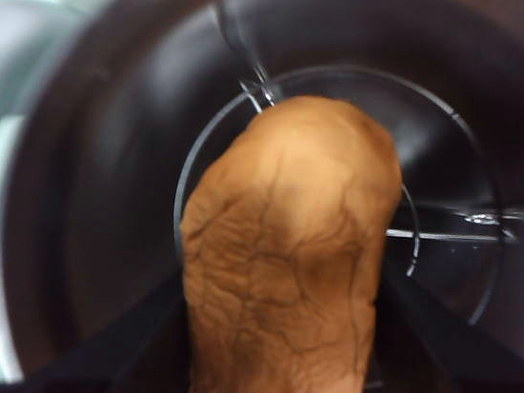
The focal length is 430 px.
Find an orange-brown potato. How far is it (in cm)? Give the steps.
Position in the image: (287, 218)
Opposite edges: (184, 245), (383, 245)
Size in pixels = 383 - 184 = 199 px
Real size ≈ 4.1 cm
Depth = focal length · real size / size in pixels = 430 · 4.1 / 199 = 8.9 cm
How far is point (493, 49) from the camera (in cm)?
12.4
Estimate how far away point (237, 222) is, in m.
0.085
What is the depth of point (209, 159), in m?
0.148
